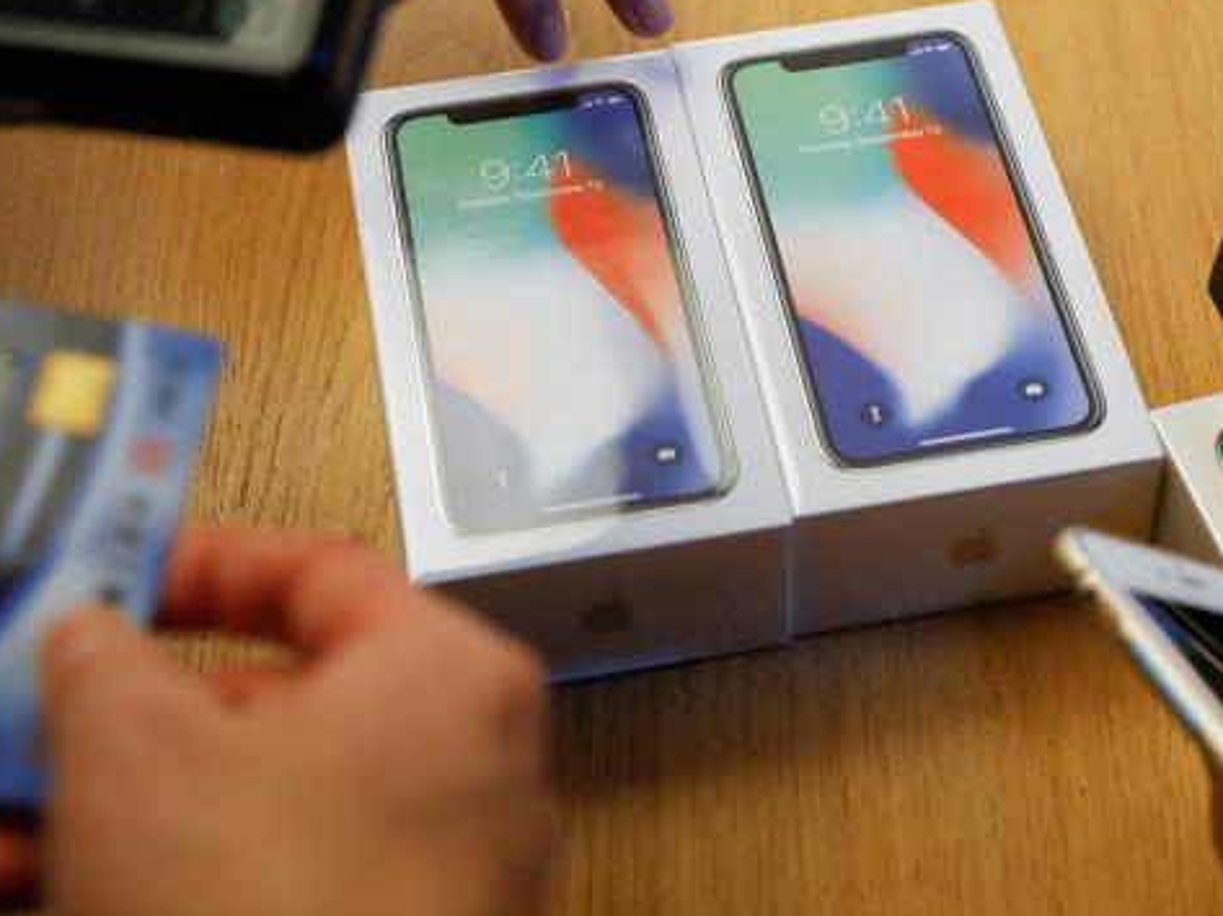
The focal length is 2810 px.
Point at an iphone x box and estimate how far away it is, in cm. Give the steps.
Position in the image: (916, 311)
Edges: (828, 21), (1004, 596)
Size in pixels = sqrt((1004 - 828)**2 + (596 - 21)**2) = 601 px
Real size ~ 14.8 cm
Distance = focal length * real size / size in pixels = 2810 * 14.8 / 601 = 69.2 cm
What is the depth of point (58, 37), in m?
0.616
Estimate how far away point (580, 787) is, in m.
0.678
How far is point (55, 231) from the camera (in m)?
0.768
